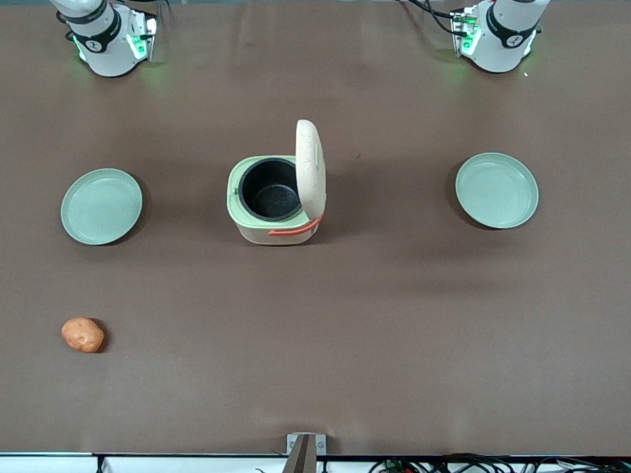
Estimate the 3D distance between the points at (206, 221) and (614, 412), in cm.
97.4
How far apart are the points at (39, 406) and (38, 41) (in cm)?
98.4
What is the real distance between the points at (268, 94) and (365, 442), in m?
0.865
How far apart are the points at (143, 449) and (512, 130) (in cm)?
113.9
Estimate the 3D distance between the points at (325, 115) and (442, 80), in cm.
33.6
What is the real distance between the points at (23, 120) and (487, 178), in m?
1.210
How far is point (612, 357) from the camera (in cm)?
100.9
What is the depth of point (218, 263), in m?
1.102
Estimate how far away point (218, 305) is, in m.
1.068
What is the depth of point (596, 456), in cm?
94.2
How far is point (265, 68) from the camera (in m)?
1.287
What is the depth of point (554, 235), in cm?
111.1
